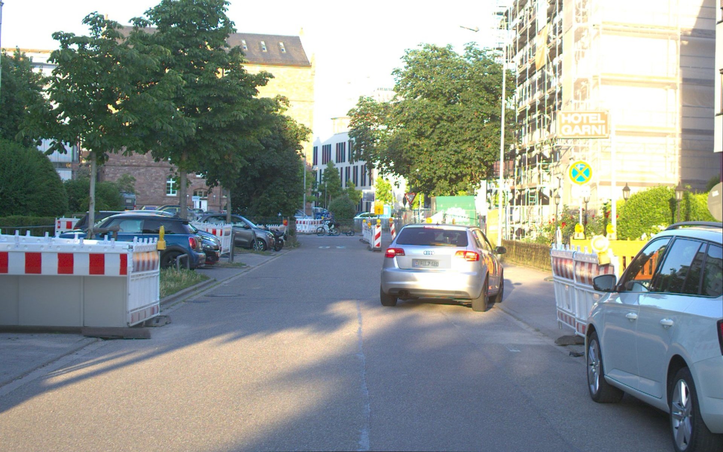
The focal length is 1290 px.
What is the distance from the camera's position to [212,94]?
3703 cm

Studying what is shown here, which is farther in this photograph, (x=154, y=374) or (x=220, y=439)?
(x=154, y=374)

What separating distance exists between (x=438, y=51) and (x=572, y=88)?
13.1m

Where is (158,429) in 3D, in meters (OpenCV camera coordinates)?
(-1.37, 1.41, 8.82)

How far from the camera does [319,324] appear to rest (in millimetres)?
17214

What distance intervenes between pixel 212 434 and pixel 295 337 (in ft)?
22.6

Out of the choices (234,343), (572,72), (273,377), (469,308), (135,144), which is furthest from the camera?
(572,72)

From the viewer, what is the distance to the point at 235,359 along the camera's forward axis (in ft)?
42.5

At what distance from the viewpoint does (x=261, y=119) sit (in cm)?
3793

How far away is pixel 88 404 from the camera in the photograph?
9.89 metres

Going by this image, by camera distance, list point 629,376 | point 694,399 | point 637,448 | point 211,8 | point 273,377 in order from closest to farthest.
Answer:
point 694,399 < point 637,448 < point 629,376 < point 273,377 < point 211,8

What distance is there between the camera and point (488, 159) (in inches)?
2485

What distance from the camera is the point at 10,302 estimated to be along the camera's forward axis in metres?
17.5

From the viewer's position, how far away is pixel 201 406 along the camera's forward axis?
9788 millimetres

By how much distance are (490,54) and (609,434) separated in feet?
194

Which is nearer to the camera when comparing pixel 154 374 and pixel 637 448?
pixel 637 448

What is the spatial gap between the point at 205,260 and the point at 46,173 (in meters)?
16.5

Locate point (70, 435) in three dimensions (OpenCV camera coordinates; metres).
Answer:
(-1.90, 1.40, 8.49)

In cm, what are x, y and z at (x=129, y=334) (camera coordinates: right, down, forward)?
(-271, 133, 1524)

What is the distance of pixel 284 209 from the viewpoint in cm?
6588

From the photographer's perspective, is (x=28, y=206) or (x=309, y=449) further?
(x=28, y=206)

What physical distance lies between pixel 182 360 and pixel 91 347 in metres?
1.84

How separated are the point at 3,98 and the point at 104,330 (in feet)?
157
